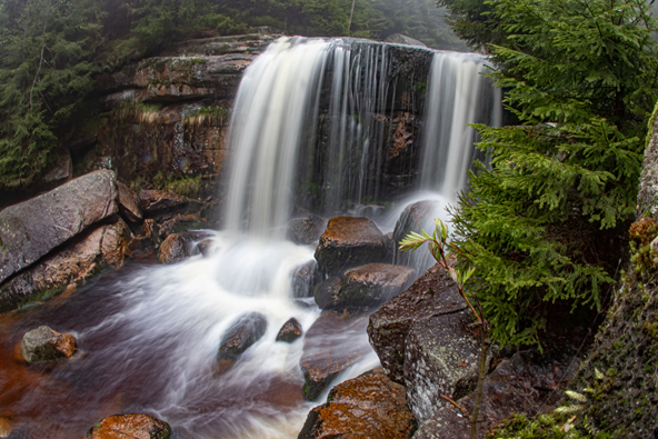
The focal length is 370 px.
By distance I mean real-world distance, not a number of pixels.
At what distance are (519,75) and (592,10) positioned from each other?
5.01 m

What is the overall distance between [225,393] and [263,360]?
85 cm

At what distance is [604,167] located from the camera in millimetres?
2605

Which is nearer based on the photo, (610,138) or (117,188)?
(610,138)

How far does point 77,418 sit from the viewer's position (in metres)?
5.54

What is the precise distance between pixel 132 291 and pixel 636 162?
32.1 ft

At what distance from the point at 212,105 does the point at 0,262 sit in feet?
23.7

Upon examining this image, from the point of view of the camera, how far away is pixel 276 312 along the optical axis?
793 cm

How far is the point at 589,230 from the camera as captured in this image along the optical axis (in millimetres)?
2578

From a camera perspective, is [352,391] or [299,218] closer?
[352,391]

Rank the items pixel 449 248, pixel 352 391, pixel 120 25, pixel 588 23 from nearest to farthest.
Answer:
pixel 449 248
pixel 588 23
pixel 352 391
pixel 120 25

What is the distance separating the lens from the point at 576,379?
1.55 meters

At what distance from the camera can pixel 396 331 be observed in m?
3.89

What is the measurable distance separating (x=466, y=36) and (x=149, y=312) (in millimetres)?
10237

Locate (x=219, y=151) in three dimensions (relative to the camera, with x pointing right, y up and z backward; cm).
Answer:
(-361, 224, -1233)

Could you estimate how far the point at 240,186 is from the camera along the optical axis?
11.7 meters

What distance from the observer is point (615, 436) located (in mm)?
1126

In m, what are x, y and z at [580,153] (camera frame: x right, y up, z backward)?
(1.91, 0.50, -2.75)

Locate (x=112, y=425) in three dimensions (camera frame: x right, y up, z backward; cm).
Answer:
(-291, -277, -503)

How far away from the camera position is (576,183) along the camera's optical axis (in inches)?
107

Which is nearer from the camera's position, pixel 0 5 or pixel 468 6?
pixel 468 6

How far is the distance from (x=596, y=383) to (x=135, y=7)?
63.0 feet

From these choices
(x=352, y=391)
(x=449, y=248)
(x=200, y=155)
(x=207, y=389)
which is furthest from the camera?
(x=200, y=155)
